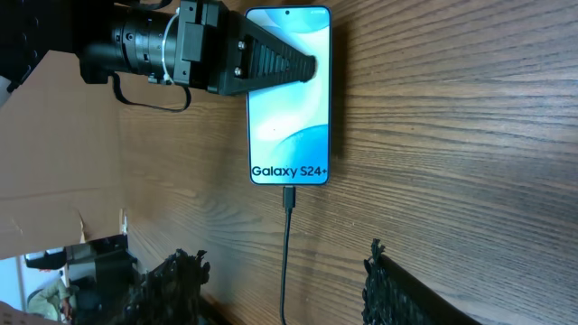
So which is further, the spot at pixel (512, 230) or the spot at pixel (58, 153)?
Answer: The spot at pixel (58, 153)
Compute the depth of the spot at pixel (554, 157) in camera coordinates. No need to be exact. Write numbers in words.
Answer: Seven inches
Which is nearest the camera out of the spot at pixel (162, 236) and the spot at pixel (500, 172)?
Answer: The spot at pixel (500, 172)
depth of the spot at pixel (94, 87)
No need to be exact. Write numbers in words.
Answer: Thirty-two inches
Depth estimate for the spot at pixel (386, 74), please. No need to be exact. Write numbers in words.
Answer: Ten inches
